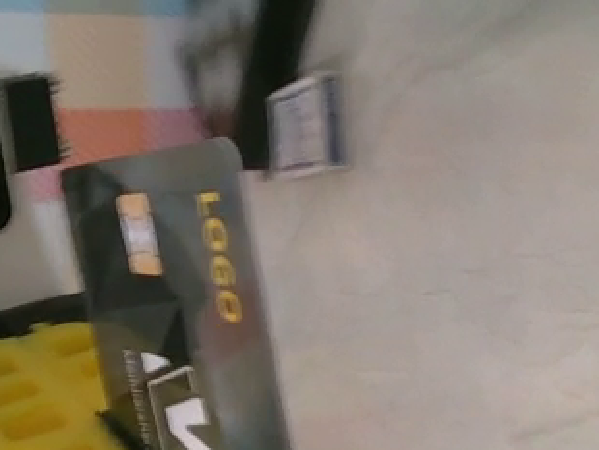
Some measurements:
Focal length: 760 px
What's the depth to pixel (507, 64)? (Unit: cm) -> 34.7 centimetres
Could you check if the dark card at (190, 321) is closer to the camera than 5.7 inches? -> Yes
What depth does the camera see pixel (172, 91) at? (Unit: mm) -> 768 millimetres
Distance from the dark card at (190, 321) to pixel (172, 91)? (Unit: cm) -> 69.4 centimetres
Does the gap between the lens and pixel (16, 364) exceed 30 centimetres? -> No
